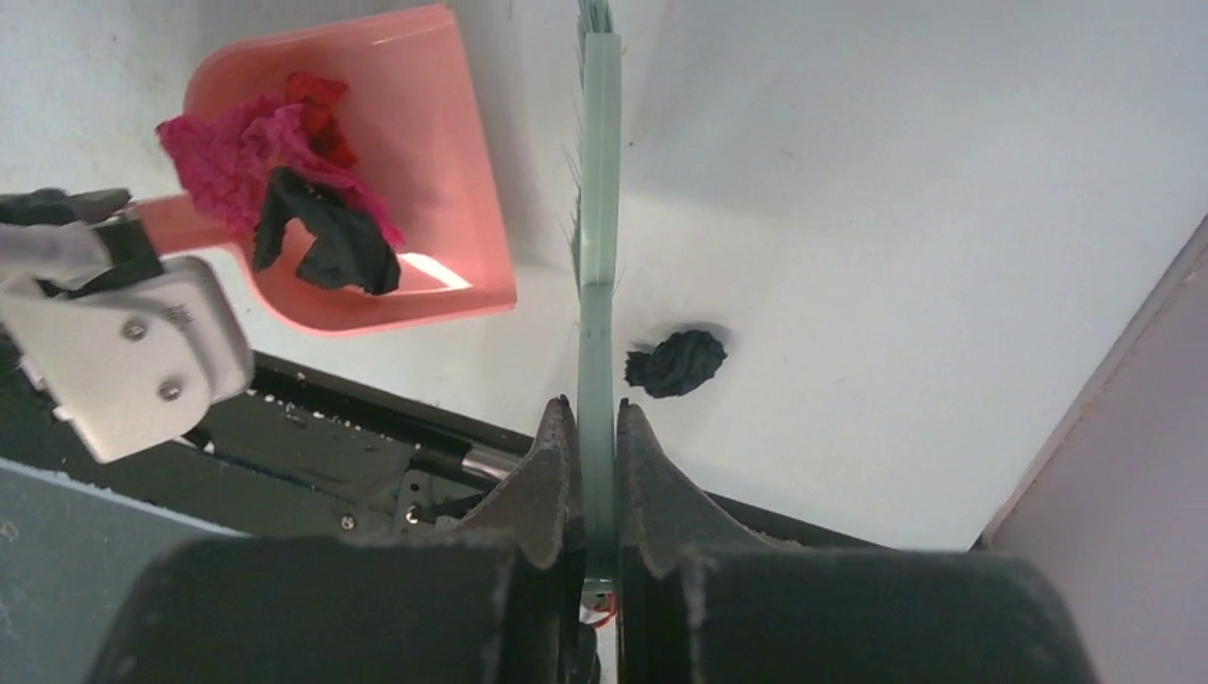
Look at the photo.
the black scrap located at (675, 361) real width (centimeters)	3.3
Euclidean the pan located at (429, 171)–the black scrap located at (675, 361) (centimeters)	16.5
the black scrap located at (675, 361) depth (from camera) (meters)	0.347
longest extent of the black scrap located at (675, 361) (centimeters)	5.9
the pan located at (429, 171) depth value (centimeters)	30.9
